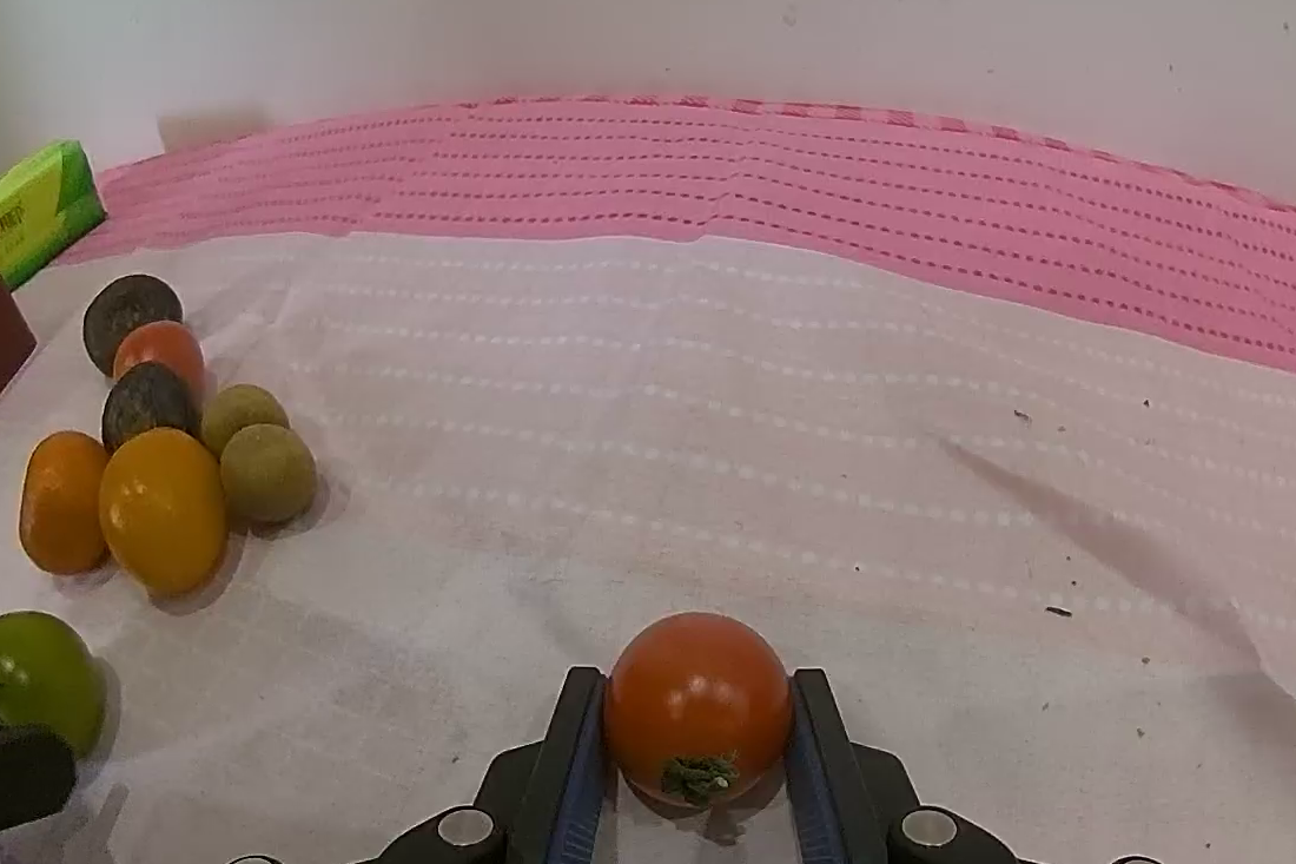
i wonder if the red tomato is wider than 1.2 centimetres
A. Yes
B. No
A.
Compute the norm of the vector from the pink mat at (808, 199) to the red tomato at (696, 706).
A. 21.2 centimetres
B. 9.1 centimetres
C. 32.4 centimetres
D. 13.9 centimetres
A.
